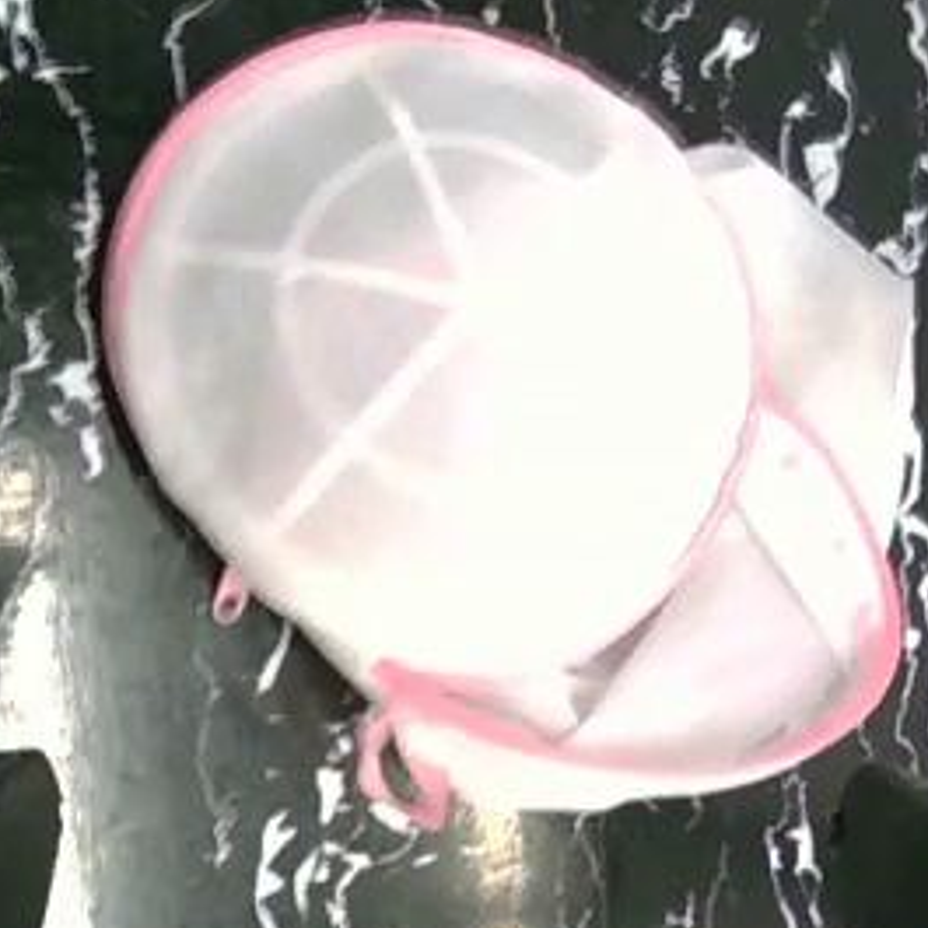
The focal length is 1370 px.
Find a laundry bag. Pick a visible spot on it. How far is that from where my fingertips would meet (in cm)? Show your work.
Where the fingertips would meet: at (453, 779), depth: about 14.9 cm
Laundry bag: at (516, 386), depth: about 31.5 cm
Ahead = object depth - fingertip depth = 31.5 - 14.9 = 16.6 cm
Right of the fingertips: about 1.2 cm
Down from the fingertips: about -6.9 cm
Total distance = sqrt(ahead^2 + right^2 + down^2) = sqrt(16.6^2 + 1.2^2 + (-6.9)^2) = 18.0 cm
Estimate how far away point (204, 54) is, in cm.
32.5
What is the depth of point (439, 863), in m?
0.378
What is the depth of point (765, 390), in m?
0.387
